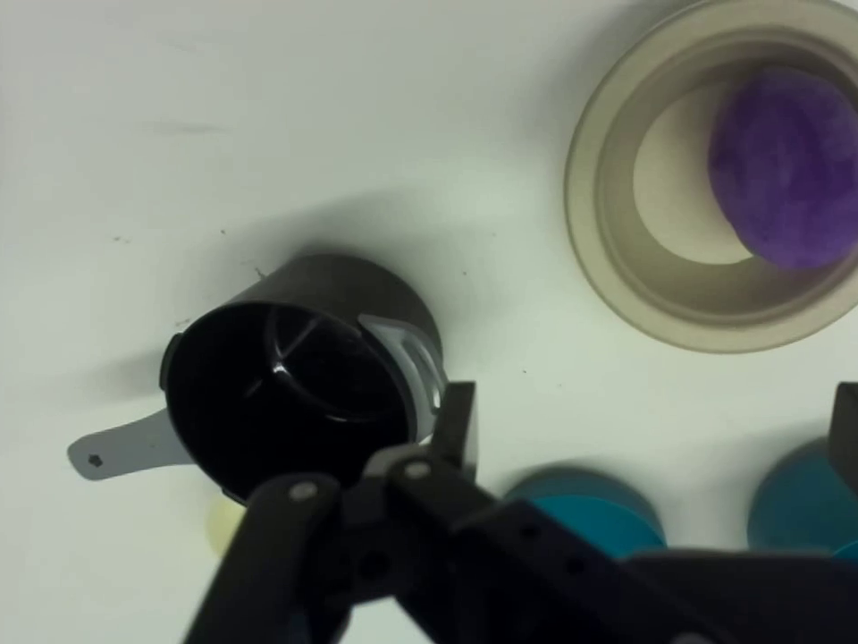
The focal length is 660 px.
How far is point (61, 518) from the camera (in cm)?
43.5
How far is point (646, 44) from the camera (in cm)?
26.8
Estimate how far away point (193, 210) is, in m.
0.343
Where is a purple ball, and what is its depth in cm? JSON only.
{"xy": [799, 162], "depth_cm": 25.2}
